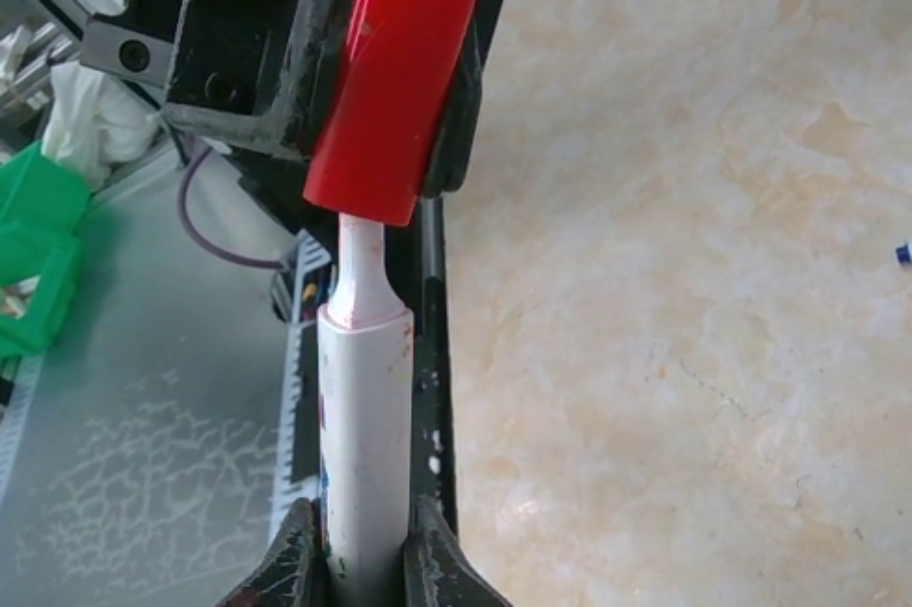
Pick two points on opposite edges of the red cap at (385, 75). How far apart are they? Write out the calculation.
Physical size ≈ 1.1 cm
Edge pixels: (341, 63), (445, 92)
Apparent size = √((445 − 341)² + (92 − 63)²) = 108 px
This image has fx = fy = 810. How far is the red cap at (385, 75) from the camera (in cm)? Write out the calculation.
Distance from the camera = focal length × physical size / apparent size = 810 × 1.1 / 108 = 8.3 cm
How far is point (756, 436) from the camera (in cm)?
38.1
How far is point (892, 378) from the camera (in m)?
0.357
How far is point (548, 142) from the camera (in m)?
0.558
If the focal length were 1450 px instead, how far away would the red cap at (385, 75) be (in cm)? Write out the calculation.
Distance from the camera = focal length × physical size / apparent size = 1450 × 1.1 / 108 = 14.8 cm
